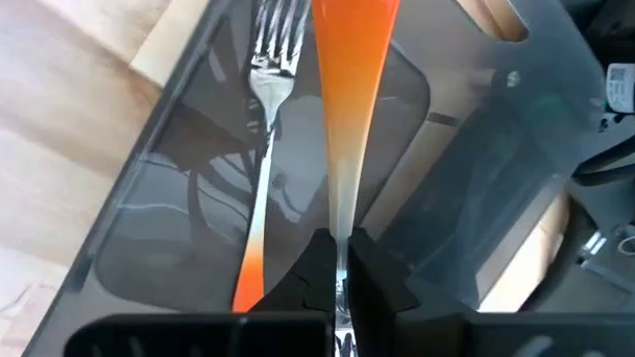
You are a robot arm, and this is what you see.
depth from camera for the point at (264,182)
[millimetres]
~175 millimeters
Tell me the distance from the camera to the point at (123,22). [millimetres]
~131 millimeters
How far is the point at (264,182) away from the point at (149,284) (millimetres)?
~78 millimeters
The point at (252,198): more than 400 millimeters from the lens or not?
nope
